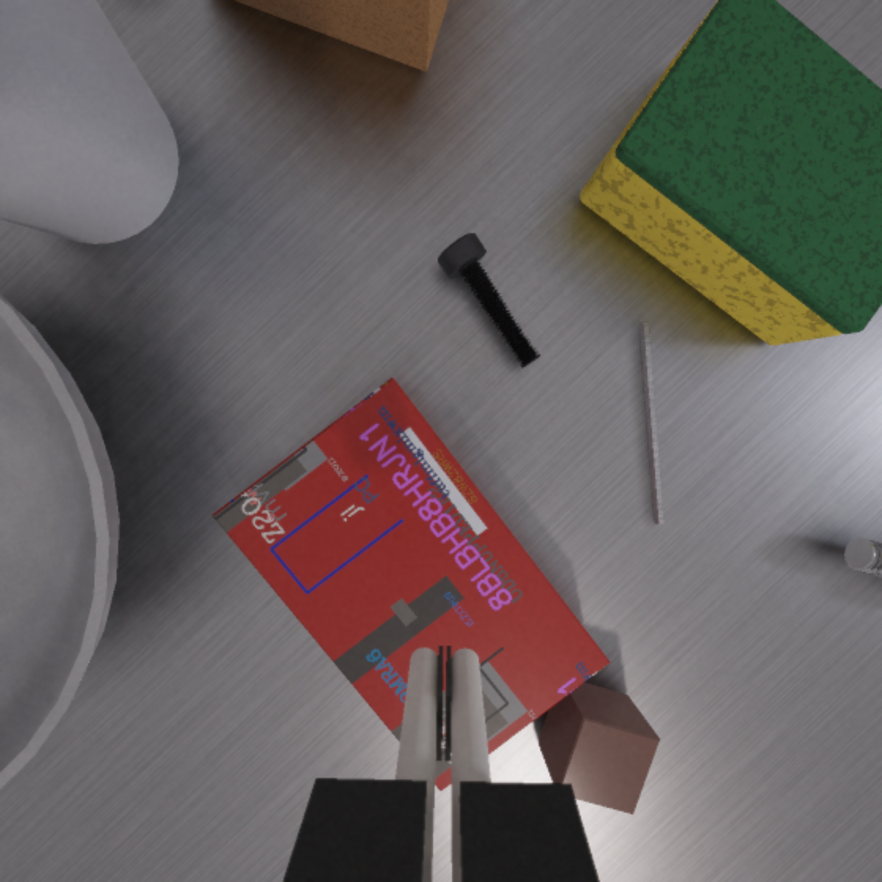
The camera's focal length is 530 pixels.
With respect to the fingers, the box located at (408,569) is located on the left.
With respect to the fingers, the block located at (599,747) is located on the right.
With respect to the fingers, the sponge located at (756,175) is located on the right.
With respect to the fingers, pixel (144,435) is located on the left.
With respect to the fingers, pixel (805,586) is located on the right.
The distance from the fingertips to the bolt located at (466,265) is 0.12 metres.
